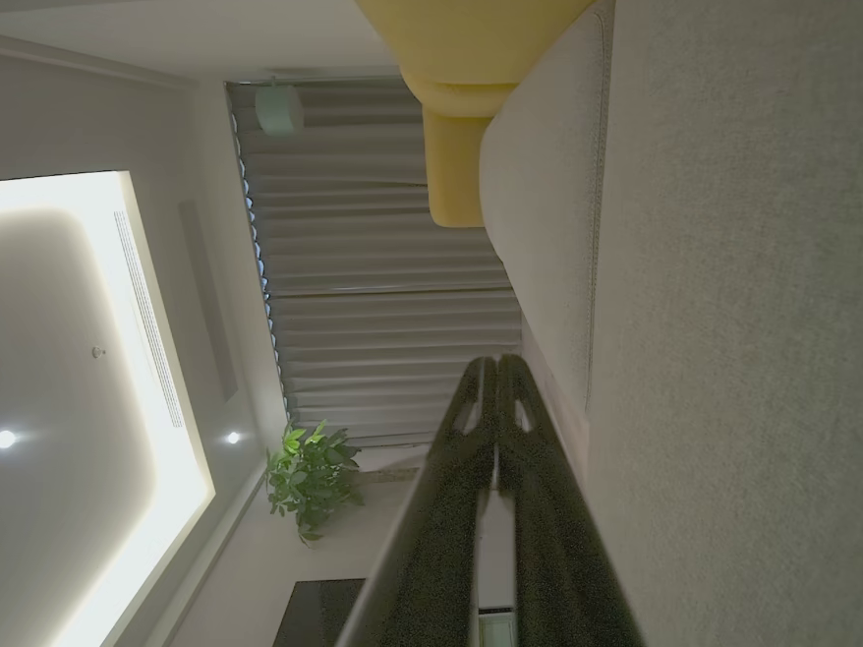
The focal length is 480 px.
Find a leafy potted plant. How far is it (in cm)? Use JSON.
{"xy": [310, 475], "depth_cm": 334.3}
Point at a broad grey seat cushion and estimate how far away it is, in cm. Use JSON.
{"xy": [844, 331], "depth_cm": 14.3}
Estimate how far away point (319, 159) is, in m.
3.549
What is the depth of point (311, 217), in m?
3.682
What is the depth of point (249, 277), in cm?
372.5
